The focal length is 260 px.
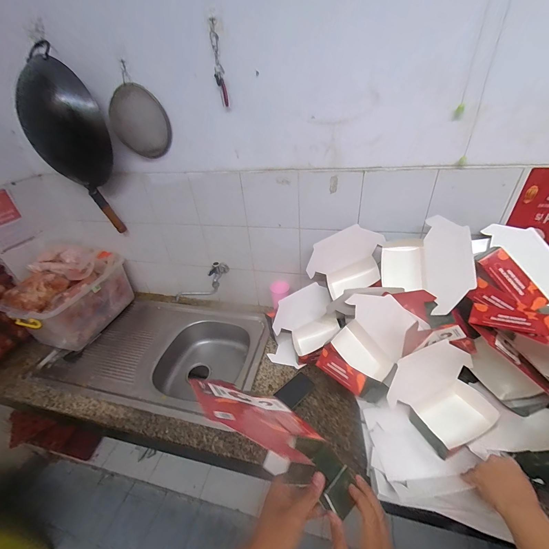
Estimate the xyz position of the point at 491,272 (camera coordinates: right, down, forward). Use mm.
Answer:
(576, -6, 689)

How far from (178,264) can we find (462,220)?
3.834 feet

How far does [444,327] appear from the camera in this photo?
27.46 inches

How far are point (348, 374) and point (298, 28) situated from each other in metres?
0.910

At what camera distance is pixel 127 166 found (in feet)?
3.158

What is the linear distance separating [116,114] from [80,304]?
2.526 ft

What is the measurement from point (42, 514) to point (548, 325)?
91.81 inches

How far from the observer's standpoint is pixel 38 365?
1.075 meters

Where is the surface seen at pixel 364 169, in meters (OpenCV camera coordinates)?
(0.275, -0.320, 0.791)

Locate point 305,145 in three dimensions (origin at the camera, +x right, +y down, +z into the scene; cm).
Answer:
(9.5, -39.2, 79.1)

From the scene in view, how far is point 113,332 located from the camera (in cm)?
121.2

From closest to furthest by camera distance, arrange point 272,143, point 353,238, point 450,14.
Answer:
1. point 450,14
2. point 272,143
3. point 353,238

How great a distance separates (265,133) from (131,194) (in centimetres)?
63.2

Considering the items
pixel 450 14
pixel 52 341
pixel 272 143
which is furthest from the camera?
pixel 52 341

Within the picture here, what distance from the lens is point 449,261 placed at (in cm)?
71.3

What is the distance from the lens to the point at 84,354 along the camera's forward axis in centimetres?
112.3

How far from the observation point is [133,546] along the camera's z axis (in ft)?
4.248

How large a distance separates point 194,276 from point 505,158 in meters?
1.212

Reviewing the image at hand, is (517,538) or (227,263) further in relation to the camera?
(227,263)

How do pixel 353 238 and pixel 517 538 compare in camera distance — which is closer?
pixel 517 538

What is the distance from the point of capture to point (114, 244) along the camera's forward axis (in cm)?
126.4

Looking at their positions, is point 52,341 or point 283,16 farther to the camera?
point 52,341

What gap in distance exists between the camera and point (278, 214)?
95.2 cm
